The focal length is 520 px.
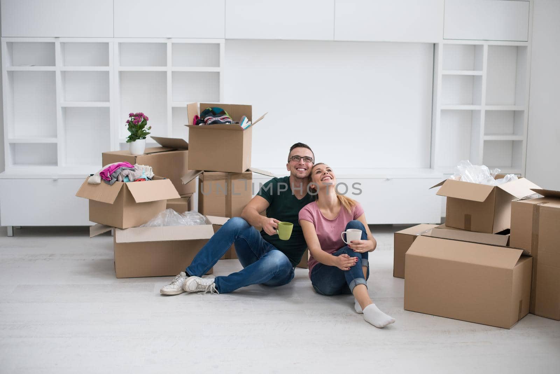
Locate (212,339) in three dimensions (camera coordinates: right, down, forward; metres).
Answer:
(-0.30, 0.67, 2.28)

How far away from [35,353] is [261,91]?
3029 mm

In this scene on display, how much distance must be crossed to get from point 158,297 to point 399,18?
306cm

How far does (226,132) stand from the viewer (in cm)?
350

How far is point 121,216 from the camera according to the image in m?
3.05

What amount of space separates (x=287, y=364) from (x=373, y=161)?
3.01 metres

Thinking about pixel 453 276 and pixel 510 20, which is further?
pixel 510 20

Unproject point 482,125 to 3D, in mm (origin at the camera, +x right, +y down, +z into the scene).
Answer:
(1790, -543, 4574)

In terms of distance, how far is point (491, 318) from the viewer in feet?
8.00

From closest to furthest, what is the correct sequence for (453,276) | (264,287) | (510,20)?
(453,276), (264,287), (510,20)

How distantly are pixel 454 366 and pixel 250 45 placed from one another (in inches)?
130

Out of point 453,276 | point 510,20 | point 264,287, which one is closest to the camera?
point 453,276

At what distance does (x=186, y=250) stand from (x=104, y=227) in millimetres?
531

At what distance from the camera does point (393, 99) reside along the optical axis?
473 cm

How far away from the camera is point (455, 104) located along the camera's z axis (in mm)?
4801

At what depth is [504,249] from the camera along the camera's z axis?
8.27 feet

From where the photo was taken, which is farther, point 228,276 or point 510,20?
point 510,20

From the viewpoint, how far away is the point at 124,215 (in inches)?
120

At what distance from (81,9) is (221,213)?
207 centimetres

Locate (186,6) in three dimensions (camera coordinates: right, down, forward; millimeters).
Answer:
(-761, -1464, 4207)

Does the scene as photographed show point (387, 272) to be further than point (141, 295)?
Yes

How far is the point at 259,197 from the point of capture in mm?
2998

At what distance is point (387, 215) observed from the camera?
434 centimetres
